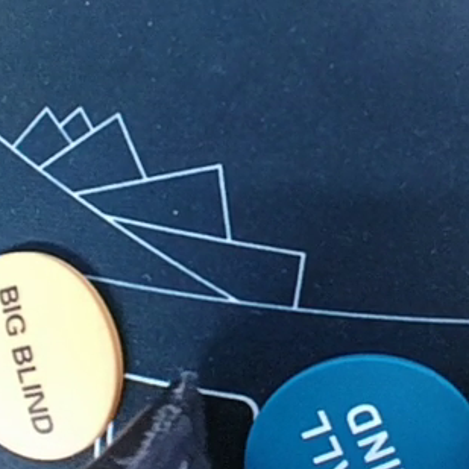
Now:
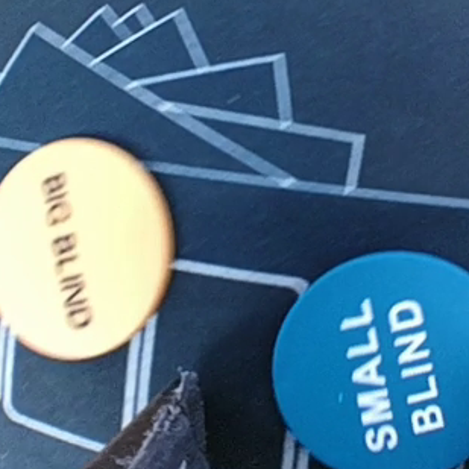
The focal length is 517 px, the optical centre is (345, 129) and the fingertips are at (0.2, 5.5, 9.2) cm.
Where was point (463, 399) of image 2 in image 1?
out of view
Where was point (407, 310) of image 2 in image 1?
[364, 413]
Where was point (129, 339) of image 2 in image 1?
[91, 444]
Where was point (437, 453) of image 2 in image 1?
out of view
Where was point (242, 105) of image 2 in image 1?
[186, 218]
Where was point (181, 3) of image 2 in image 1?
[120, 106]
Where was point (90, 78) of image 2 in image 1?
[38, 184]
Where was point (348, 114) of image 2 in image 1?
[292, 229]
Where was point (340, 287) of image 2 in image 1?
[299, 395]
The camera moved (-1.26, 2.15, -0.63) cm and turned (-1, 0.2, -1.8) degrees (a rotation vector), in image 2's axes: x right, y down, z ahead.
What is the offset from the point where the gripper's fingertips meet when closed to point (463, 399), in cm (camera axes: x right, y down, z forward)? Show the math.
Same point in image 1: out of view, so can't triangulate
Depth by eye ≈ 8.8 cm
Right of the camera ≈ 2.3 cm
Down from the camera ≈ 5.2 cm
Offset = (right, down, depth) - fingertips = (2.3, 5.2, 8.8) - (0.2, 5.5, 9.2) = (2.1, -0.3, -0.4) cm
Between the fingers? maybe
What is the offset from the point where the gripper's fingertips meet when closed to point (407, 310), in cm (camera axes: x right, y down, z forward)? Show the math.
Same point in image 1: (364, 413)
Lens distortion: too large to triangulate
Depth by eye ≈ 9.3 cm
Right of the camera ≈ 1.2 cm
Down from the camera ≈ 3.4 cm
Offset = (right, down, depth) - fingertips = (1.2, 3.4, 9.3) - (0.2, 5.5, 9.2) = (1.0, -2.1, 0.1) cm
Between the fingers? maybe
